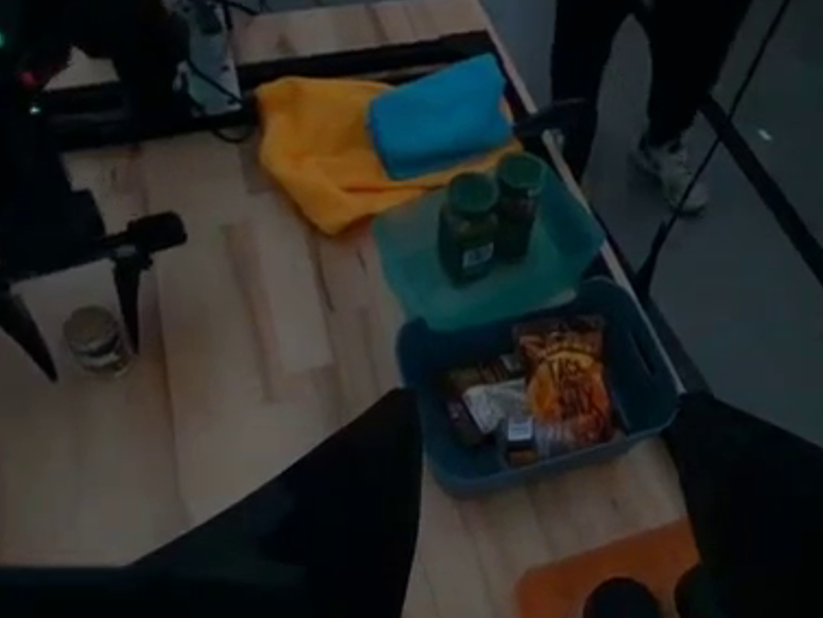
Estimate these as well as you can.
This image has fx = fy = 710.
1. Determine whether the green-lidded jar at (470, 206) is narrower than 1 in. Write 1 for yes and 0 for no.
0
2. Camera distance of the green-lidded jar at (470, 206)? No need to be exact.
61 cm.
